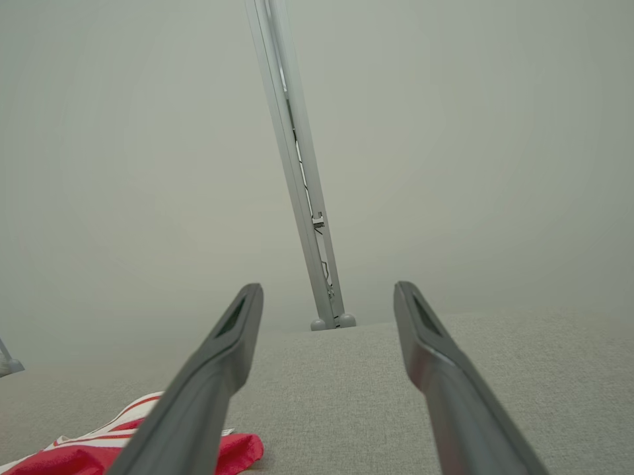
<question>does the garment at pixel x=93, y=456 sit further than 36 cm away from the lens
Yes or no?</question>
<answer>no</answer>
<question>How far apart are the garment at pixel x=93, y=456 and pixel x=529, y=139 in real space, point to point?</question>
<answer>about 78.1 cm</answer>
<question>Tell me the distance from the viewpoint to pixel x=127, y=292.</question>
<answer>about 81.4 cm</answer>
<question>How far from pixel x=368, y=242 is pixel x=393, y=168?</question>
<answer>about 16.5 cm</answer>
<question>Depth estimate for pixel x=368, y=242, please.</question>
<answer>about 72.0 cm</answer>
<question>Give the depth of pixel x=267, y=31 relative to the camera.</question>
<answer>about 64.4 cm</answer>
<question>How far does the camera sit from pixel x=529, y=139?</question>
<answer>about 62.2 cm</answer>
